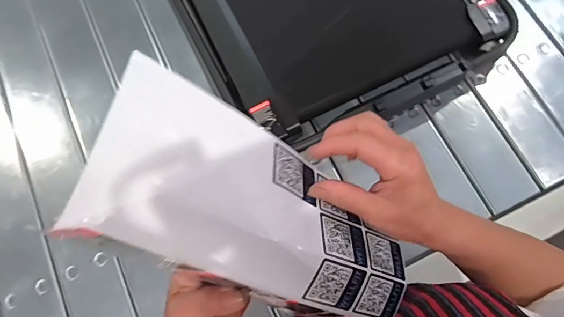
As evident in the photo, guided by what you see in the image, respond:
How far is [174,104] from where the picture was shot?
0.706ft

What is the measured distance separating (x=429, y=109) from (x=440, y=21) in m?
0.167

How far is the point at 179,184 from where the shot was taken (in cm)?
20.8

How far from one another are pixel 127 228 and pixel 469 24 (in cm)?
68.1

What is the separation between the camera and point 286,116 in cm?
62.5

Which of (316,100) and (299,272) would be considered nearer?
(299,272)

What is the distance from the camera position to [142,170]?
197mm

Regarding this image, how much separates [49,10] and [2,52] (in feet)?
0.415

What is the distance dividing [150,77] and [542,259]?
1.152 ft

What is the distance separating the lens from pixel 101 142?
187 millimetres

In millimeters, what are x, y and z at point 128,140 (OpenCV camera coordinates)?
(-77, -9, 195)

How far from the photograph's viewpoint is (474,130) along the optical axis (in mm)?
666

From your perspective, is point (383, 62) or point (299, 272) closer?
point (299, 272)

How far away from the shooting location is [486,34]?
0.657 meters

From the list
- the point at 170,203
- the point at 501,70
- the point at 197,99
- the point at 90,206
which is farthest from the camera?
the point at 501,70

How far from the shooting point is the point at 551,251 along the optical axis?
33.0cm

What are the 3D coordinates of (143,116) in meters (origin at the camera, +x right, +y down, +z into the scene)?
(-0.072, -0.022, 0.202)

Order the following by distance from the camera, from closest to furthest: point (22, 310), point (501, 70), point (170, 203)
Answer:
point (170, 203) < point (22, 310) < point (501, 70)

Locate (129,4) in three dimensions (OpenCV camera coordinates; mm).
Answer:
(-320, -324, 825)

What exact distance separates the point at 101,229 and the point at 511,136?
712 mm

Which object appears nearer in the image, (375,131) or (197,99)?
(197,99)

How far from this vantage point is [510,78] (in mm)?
704

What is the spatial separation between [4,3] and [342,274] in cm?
95.3
